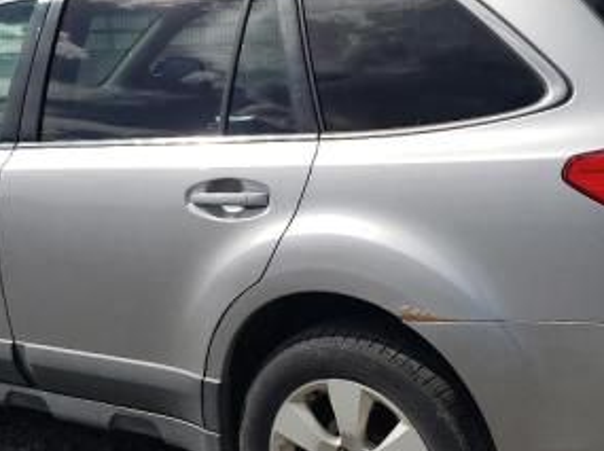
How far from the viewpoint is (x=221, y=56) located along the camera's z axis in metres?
3.28

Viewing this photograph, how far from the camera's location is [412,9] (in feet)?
9.64

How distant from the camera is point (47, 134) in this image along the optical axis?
3623mm

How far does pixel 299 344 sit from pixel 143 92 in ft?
3.16

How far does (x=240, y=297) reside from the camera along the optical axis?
10.1ft

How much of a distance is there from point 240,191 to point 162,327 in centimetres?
51

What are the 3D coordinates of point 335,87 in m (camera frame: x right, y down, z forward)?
(0.09, -0.37, 3.02)

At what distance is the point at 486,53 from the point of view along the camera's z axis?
2.80m

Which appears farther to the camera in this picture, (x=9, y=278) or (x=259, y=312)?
(x=9, y=278)

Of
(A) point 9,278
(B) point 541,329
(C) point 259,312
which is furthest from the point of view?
(A) point 9,278

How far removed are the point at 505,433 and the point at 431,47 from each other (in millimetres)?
973

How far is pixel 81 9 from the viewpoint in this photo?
144 inches

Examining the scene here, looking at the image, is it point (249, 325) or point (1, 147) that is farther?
point (1, 147)

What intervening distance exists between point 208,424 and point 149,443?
104 cm

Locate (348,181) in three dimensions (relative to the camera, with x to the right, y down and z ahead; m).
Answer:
(0.12, -0.11, 2.88)

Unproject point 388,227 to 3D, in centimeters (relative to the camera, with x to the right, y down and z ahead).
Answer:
(21, 0, 279)

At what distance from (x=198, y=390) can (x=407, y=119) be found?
1.01m

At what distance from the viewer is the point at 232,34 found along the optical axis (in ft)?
10.7

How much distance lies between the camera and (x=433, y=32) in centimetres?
289

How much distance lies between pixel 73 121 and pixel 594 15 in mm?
1674

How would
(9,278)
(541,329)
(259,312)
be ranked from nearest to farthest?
(541,329)
(259,312)
(9,278)

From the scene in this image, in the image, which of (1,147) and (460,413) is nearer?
(460,413)

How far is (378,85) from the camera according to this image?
295 cm
